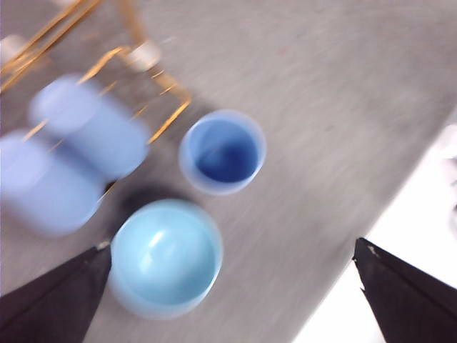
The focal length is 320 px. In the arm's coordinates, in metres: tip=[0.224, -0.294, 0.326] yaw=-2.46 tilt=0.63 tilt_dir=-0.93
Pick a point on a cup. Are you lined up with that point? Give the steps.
Cup: pixel (223, 149)
Spot straight below the gripper: (228, 259)
Offset right in the picture ≈ -0.007 m
Offset up in the picture ≈ 0.128 m
Picture right, in the arm's axes = (cos(yaw), sin(yaw)) = (cos(-2.46), sin(-2.46)) = (-0.777, -0.630)
Picture up, in the arm's axes = (-sin(yaw), cos(yaw)) = (0.630, -0.777)
Move = offset right × picture right + offset up × picture up = -0.007 × (-0.777, -0.630) + 0.128 × (0.630, -0.777) = (0.086, -0.095) m
New position = tip + move = (0.224, -0.294) + (0.086, -0.095) = (0.310, -0.389) m
Length of the move = √(0.086² + (-0.095)²) = 0.128 m
Lined up (within 0.02 m)? 0.128 ≥ 0.02, so no
